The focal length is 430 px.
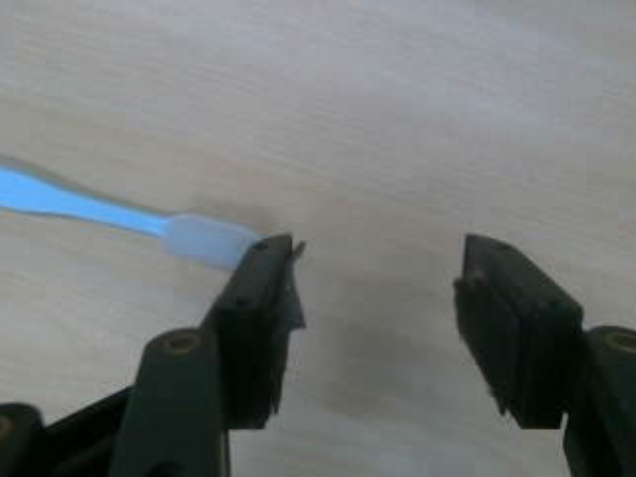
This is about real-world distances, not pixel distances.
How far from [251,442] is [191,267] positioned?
6.5cm

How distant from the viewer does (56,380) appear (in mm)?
155

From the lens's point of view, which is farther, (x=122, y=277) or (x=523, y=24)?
(x=122, y=277)

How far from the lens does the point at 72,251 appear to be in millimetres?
148

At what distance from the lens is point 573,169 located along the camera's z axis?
0.13 m

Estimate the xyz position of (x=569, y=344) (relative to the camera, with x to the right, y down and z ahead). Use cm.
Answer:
(4.1, 1.7, 6.7)

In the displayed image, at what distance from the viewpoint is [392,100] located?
0.13 metres

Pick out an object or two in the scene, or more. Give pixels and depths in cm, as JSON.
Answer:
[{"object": "light blue toothbrush", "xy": [48, 193], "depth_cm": 14.3}]

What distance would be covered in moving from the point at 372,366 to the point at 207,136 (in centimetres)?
9.2

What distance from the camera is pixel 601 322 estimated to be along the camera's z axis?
136 mm

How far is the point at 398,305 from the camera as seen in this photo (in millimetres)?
141

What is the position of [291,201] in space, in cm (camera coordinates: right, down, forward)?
(-0.8, -1.2, 13.9)

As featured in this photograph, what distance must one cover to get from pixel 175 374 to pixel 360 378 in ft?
0.31

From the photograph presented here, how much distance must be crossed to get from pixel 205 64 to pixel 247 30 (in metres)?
0.02

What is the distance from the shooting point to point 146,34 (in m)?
0.14

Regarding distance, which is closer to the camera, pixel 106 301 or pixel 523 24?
pixel 523 24

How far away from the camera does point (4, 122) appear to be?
5.65 inches
